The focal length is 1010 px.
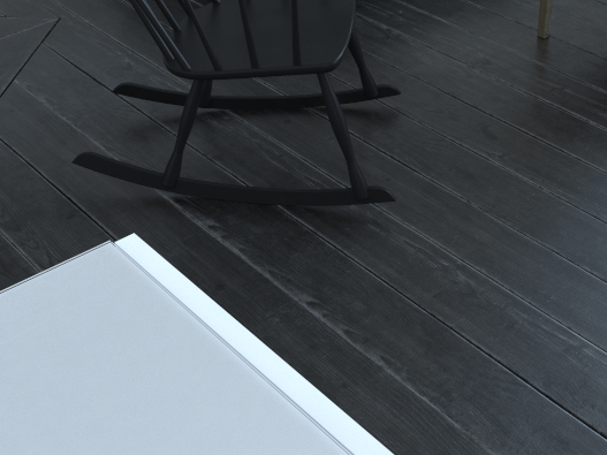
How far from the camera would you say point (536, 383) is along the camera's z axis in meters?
1.97

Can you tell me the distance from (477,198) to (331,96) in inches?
18.0

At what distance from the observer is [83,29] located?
329 cm

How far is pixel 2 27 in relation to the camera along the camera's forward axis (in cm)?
331

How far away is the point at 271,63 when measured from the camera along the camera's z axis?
225 centimetres

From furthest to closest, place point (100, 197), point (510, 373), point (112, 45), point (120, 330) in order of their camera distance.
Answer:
1. point (120, 330)
2. point (112, 45)
3. point (100, 197)
4. point (510, 373)

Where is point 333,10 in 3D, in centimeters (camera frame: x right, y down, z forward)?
(7, -52, 242)

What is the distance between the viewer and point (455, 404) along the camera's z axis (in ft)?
6.36

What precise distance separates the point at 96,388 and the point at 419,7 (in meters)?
7.58

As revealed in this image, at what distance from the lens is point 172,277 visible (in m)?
1.10

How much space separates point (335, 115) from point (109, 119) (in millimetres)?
790

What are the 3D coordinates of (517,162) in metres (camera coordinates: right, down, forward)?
(0.54, -0.16, 2.57)

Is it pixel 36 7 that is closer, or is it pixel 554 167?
pixel 554 167

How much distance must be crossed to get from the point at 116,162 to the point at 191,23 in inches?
15.2

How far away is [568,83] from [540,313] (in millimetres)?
1016

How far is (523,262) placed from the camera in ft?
7.39

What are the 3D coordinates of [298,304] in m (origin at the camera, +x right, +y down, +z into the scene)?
(-0.01, 0.15, 2.18)

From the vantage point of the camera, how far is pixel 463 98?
2.84 metres

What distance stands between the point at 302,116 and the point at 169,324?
305 inches

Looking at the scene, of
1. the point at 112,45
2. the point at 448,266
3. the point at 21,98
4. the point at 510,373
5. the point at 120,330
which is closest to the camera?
the point at 510,373

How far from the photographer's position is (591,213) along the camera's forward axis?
238cm

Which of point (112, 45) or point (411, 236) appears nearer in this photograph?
point (411, 236)

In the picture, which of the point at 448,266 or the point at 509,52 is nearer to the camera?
the point at 448,266
